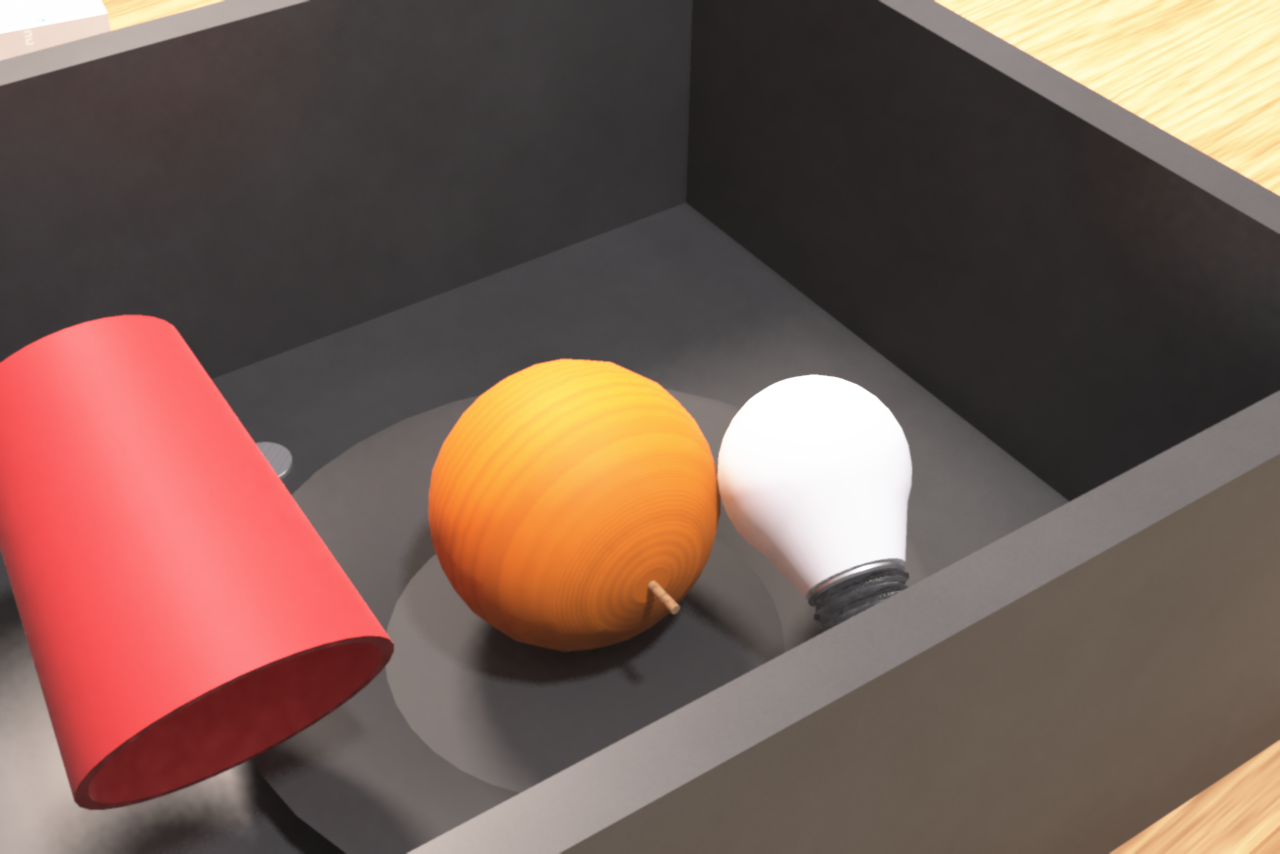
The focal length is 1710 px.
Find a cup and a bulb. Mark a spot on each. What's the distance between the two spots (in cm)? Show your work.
Cup: pixel (163, 568), depth ≈ 35.2 cm
Bulb: pixel (821, 491), depth ≈ 41.0 cm
Difference in the image plane ≈ 14.2 cm
Depth difference = 41.0 − 35.2 = 5.8 cm
Total distance = √(difference in the image plane² + depth difference²) = √(14.2² + 5.8²) = 15.3 cm
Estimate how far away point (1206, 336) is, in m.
0.435
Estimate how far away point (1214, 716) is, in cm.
40.3
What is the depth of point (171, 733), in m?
0.401
